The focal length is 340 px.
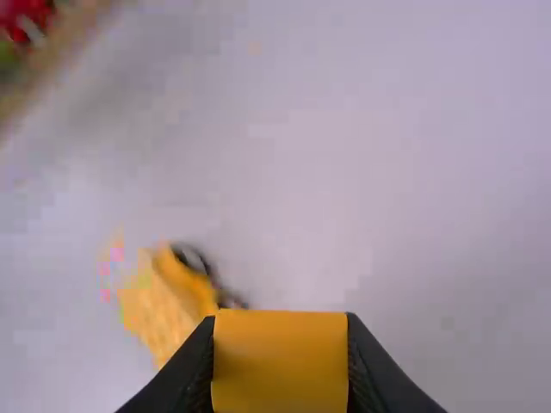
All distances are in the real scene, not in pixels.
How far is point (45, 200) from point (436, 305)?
1.103 ft

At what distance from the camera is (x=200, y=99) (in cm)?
26.5

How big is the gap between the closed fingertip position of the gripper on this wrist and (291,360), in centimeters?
1.9

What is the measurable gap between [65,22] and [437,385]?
1.485 feet

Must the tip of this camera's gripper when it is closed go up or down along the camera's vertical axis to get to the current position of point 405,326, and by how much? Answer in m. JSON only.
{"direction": "down", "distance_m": 0.026}

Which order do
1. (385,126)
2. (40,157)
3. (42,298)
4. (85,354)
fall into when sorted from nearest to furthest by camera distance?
(385,126) < (85,354) < (42,298) < (40,157)

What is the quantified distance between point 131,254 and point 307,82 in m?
0.18

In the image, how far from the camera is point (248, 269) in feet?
0.71

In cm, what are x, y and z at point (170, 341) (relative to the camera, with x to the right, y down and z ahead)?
(-5.8, 7.1, 18.2)

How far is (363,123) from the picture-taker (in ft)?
0.68

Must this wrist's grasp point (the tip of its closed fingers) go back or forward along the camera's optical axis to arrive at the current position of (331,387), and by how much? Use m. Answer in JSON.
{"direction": "back", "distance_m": 0.020}

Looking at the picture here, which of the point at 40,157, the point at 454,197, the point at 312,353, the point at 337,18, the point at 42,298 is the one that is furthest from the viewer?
the point at 40,157

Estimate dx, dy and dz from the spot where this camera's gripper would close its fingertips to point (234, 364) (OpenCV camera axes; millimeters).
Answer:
(-10, 0, -18)

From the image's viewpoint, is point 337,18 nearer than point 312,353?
No

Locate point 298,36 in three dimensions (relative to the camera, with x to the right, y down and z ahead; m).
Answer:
(0.016, -0.125, 0.242)

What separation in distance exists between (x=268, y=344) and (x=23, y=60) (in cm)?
44.4

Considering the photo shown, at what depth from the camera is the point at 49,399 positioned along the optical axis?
259 mm

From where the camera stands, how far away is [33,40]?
1.209 feet

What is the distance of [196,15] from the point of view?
288 mm

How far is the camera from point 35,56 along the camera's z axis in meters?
0.36

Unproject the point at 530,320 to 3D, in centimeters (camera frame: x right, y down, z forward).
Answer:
(11.8, 5.1, 15.5)

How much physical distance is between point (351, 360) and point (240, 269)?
0.15 m

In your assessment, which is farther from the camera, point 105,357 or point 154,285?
point 105,357

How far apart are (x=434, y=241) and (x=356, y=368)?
5.05 inches

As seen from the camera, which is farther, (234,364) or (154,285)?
(154,285)

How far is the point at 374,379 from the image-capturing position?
0.06m

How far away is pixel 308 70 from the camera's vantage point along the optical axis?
0.761 feet
